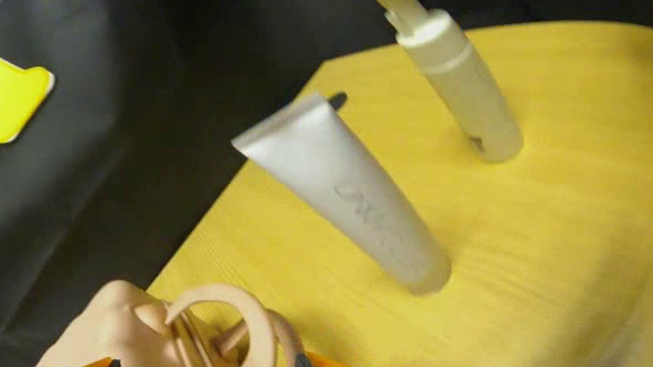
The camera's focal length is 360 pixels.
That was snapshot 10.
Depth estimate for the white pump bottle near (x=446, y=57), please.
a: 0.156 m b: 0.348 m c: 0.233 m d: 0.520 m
c: 0.233 m
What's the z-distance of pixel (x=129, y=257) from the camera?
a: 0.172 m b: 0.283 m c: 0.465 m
c: 0.465 m
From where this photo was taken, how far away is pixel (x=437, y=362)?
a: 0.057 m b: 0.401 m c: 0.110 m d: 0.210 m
d: 0.210 m
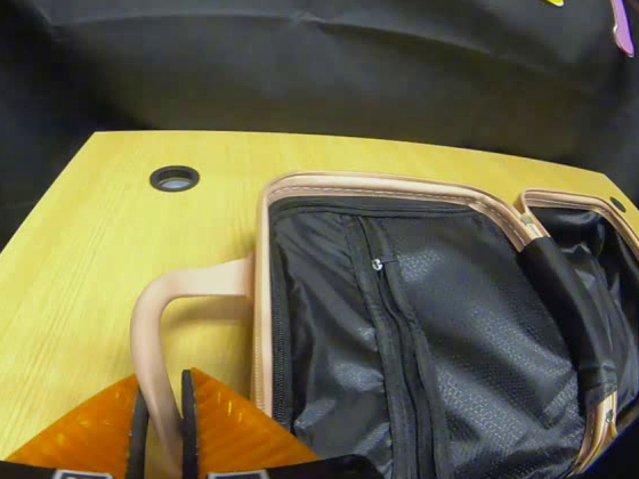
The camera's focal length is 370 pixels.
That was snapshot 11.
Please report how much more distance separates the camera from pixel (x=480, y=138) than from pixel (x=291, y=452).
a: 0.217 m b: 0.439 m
b: 0.439 m
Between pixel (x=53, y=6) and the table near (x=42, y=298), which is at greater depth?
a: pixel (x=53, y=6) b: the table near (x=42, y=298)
a: pixel (x=53, y=6)
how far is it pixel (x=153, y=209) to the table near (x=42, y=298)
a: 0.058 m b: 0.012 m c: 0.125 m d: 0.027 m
c: 0.125 m
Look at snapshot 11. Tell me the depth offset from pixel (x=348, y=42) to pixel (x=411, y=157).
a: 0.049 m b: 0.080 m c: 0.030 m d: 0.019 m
b: 0.080 m
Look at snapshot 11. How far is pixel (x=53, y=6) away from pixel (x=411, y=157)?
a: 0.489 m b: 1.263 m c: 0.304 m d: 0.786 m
a: 0.489 m
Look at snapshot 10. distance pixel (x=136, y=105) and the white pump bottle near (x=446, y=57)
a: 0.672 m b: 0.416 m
b: 0.416 m
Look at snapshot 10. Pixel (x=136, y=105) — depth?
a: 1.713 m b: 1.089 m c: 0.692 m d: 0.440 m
d: 0.440 m
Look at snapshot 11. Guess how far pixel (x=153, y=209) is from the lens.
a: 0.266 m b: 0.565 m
a: 0.266 m
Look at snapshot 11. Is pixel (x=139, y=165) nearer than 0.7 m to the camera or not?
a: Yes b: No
a: Yes
